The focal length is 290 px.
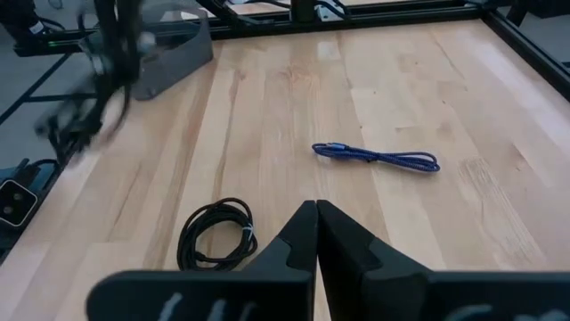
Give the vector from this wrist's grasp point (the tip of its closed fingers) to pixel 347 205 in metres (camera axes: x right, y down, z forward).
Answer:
(0.059, 0.029, 0.213)

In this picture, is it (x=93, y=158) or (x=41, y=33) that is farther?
(x=41, y=33)

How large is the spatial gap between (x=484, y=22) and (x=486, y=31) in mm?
38

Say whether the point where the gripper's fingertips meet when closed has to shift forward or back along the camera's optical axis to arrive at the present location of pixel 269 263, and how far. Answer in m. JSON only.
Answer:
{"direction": "back", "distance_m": 0.048}

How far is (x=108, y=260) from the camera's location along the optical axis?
0.990ft

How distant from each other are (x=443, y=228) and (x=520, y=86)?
0.981ft

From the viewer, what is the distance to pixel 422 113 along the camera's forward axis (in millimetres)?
409

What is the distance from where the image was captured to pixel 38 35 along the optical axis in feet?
2.027

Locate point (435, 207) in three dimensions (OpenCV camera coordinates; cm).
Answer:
(16.3, 4.8, 31.1)

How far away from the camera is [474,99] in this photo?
420 millimetres

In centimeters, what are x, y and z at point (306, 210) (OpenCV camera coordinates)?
(0.7, 1.6, 9.5)

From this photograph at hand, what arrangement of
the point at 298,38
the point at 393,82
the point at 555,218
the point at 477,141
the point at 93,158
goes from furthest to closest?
the point at 298,38 > the point at 393,82 > the point at 93,158 > the point at 477,141 > the point at 555,218

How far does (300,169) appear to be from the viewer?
0.362 meters

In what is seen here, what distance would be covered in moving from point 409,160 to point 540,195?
13.8 cm

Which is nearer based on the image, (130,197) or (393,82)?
(130,197)

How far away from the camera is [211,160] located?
0.384 m

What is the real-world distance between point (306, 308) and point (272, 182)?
314 millimetres

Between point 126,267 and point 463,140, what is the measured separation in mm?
424

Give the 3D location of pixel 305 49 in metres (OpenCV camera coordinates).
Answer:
(0.037, -0.218, 0.554)

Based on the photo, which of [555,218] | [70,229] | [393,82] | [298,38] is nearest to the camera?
[555,218]

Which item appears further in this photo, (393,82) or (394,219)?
(393,82)

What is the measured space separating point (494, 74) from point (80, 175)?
633mm

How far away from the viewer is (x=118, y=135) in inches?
17.12

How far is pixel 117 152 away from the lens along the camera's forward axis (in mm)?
411

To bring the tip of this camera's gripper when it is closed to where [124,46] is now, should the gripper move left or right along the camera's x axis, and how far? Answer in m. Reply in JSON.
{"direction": "left", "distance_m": 0.152}

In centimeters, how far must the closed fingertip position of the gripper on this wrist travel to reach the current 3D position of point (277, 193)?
23.3

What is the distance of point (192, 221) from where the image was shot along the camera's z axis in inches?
12.66
